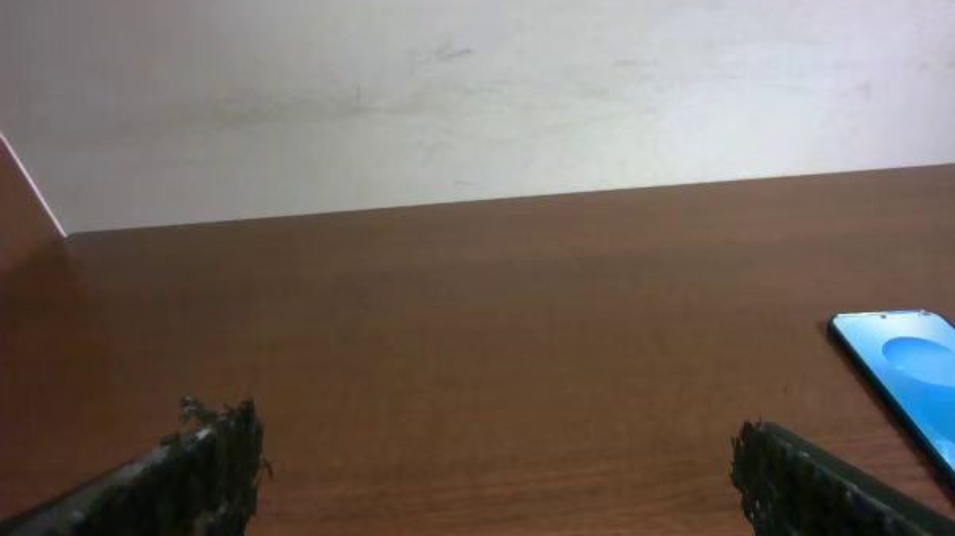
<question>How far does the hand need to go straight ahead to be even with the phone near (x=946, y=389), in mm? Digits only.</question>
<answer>173</answer>
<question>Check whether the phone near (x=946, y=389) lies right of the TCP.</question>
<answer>yes</answer>
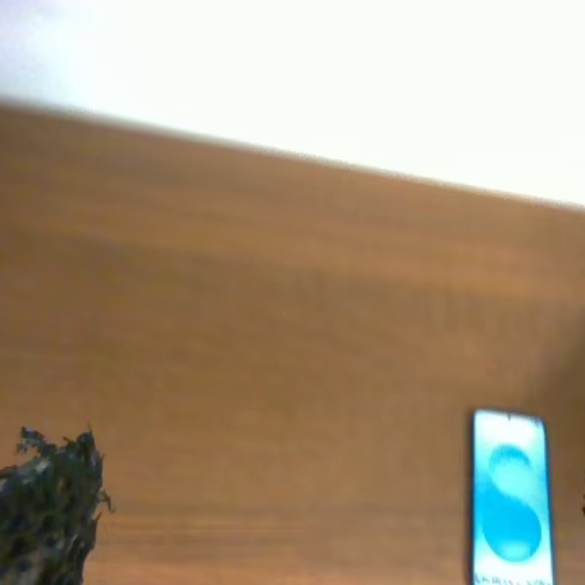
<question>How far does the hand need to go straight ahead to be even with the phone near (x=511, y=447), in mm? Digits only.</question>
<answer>308</answer>
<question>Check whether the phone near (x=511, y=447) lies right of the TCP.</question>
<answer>yes</answer>
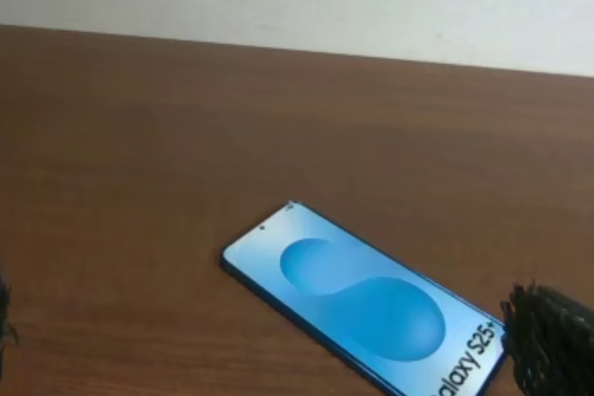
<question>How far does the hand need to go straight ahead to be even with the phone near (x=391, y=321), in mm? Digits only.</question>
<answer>148</answer>
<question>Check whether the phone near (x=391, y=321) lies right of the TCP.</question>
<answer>yes</answer>
